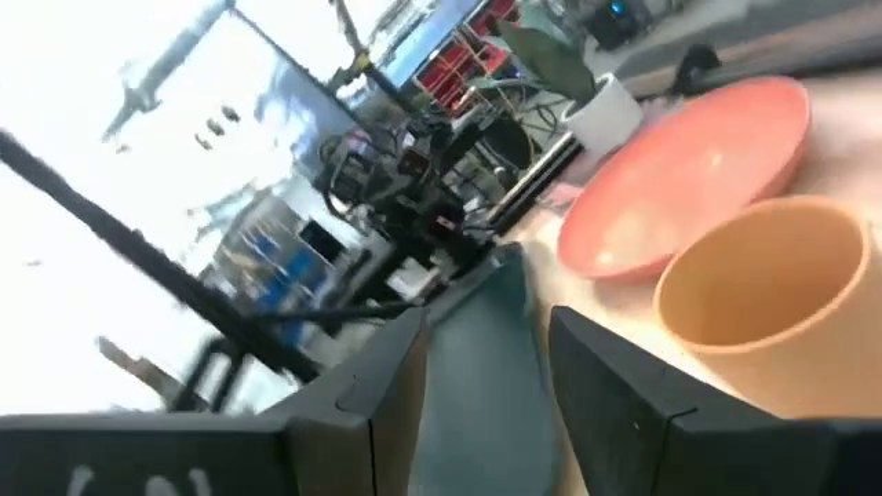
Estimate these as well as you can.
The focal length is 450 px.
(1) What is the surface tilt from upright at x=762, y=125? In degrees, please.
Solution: about 52 degrees
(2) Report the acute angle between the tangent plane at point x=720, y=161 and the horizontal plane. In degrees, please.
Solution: about 2 degrees
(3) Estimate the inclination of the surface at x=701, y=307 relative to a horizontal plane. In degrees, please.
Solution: about 81 degrees
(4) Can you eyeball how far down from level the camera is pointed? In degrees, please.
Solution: about 13 degrees
